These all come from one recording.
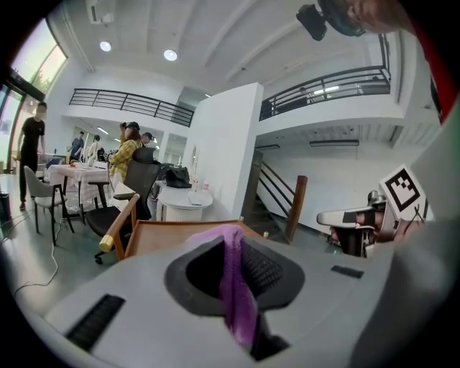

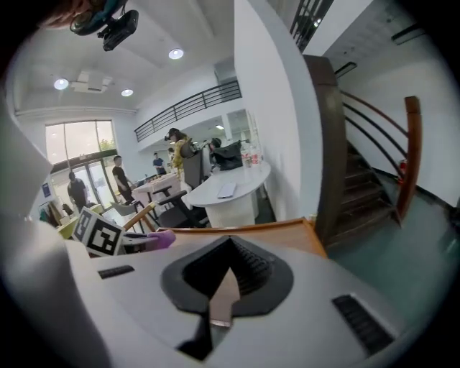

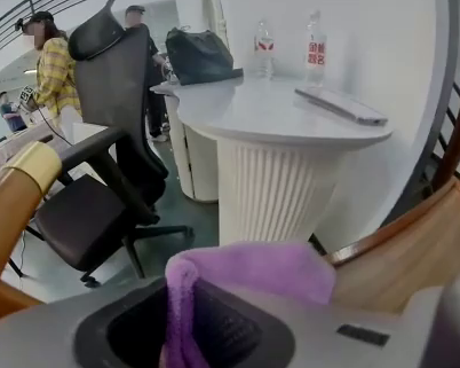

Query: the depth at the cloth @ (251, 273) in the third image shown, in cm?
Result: 12
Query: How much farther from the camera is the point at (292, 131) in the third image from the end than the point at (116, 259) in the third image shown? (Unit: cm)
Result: 138
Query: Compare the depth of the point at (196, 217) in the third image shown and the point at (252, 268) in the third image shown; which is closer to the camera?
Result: point at (252, 268) in the third image shown
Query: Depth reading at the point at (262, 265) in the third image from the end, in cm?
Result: 7
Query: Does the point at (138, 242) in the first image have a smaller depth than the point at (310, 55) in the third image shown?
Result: Yes
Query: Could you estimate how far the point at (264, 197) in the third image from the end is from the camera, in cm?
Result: 383
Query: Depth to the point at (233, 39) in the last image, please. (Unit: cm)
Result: 113
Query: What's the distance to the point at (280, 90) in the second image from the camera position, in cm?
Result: 37
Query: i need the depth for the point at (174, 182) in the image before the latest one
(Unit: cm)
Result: 175
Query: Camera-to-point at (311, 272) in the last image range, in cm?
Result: 14
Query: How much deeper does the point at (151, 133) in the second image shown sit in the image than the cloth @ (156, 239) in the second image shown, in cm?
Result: 415
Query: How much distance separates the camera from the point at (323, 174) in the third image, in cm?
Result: 28
